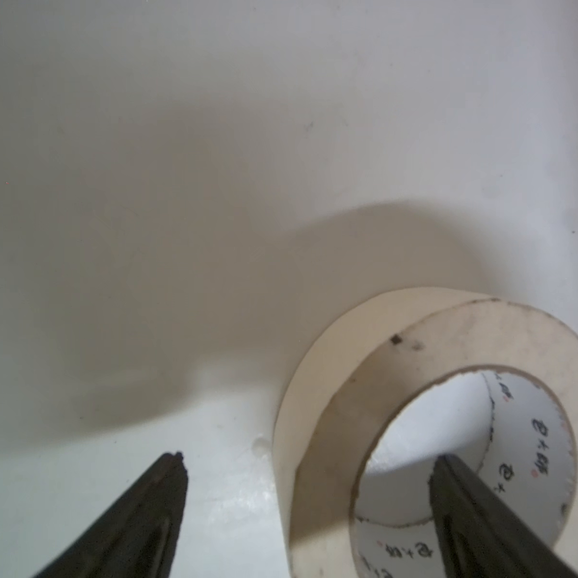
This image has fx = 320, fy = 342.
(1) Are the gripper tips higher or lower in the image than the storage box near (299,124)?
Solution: lower
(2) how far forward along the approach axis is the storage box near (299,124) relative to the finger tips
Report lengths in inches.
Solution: around 2.2 inches
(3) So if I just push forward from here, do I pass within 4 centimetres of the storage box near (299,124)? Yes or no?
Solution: no
